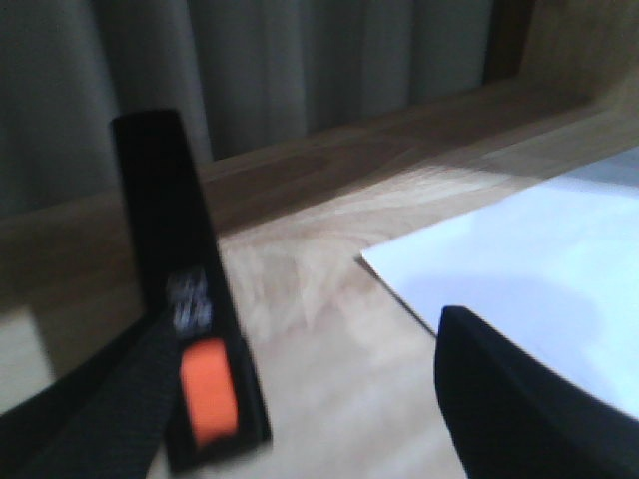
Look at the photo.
measured depth of the surface at (413,404) = 8.8 inches
measured depth of the surface at (486,44) = 20.3 inches
measured depth of the paper @ (540,259) = 11.7 inches
measured depth of the surface at (571,363) = 9.4 inches
measured depth of the stapler @ (190,330) = 8.1 inches
measured depth of the surface at (398,325) = 10.2 inches
the surface at (553,284) distance from viewpoint = 11.0 inches
spatial distance the stapler @ (190,330) to the paper @ (540,259) = 8.3 inches
